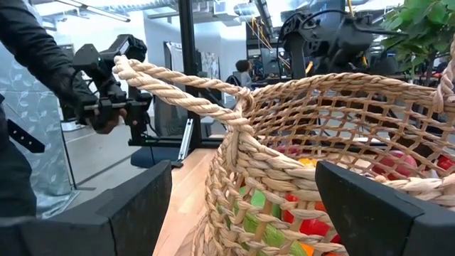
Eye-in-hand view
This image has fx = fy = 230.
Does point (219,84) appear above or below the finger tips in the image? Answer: Above
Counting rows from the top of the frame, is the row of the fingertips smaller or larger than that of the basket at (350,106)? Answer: Larger
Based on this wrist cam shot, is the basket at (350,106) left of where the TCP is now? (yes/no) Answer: No
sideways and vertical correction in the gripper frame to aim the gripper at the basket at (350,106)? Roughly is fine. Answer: 19 centimetres right; 4 centimetres down
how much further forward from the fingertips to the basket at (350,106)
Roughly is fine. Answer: 27 centimetres
